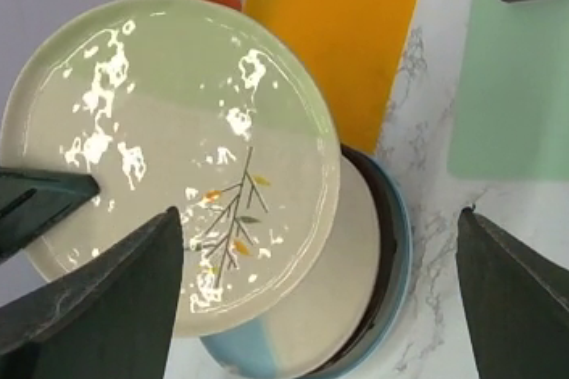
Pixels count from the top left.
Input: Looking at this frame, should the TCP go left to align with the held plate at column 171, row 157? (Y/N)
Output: Y.
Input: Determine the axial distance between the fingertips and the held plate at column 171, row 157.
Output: 0.165m.
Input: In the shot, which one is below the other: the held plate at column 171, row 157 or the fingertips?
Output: The fingertips.
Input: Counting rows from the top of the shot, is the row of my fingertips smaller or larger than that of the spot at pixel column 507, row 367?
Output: Smaller.
